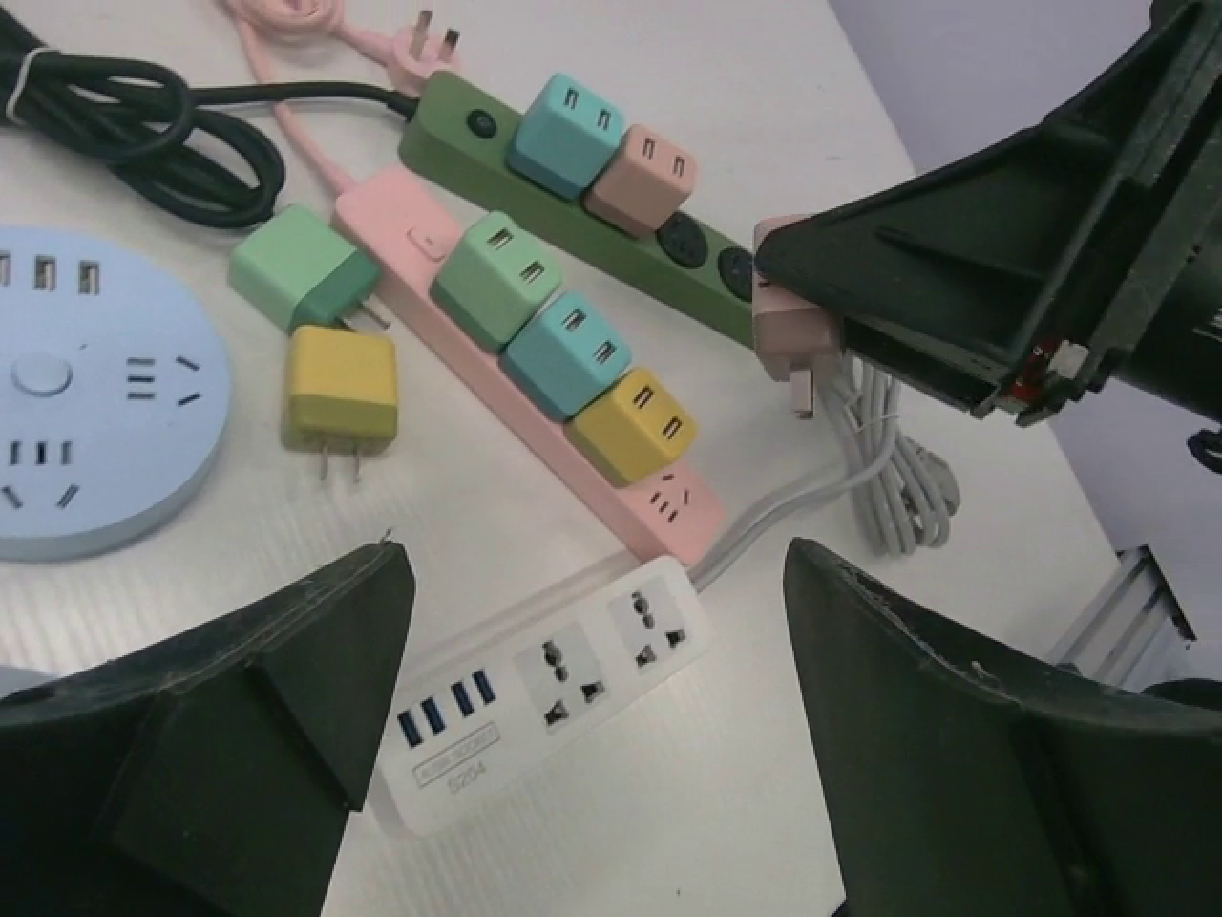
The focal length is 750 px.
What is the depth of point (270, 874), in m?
0.090
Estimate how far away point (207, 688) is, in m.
0.075
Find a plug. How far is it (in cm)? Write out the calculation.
Location: (566, 138)
Opposite edges: (537, 182), (595, 94)
Size in the image = √((595 − 537)² + (182 − 94)²) = 105 px
Real size ≈ 4.9 cm
Distance = focal length × real size / size in the image = 750 × 4.9 / 105 = 35.0 cm
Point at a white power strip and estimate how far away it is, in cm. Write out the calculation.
Location: (499, 707)
Opposite edges: (498, 640), (565, 744)
Size in the image = √((565 − 498)² + (744 − 640)²) = 124 px
Real size ≈ 4.9 cm
Distance = focal length × real size / size in the image = 750 × 4.9 / 124 = 29.6 cm
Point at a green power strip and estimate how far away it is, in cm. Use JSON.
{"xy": [684, 266], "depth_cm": 41.9}
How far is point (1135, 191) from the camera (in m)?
0.180
